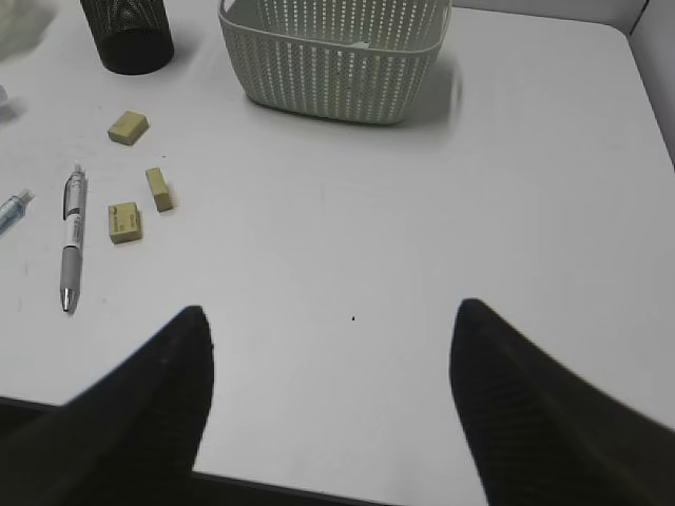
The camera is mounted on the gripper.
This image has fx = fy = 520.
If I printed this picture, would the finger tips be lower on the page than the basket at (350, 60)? Yes
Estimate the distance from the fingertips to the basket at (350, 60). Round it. Approximately 36 centimetres
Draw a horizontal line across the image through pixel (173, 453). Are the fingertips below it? No
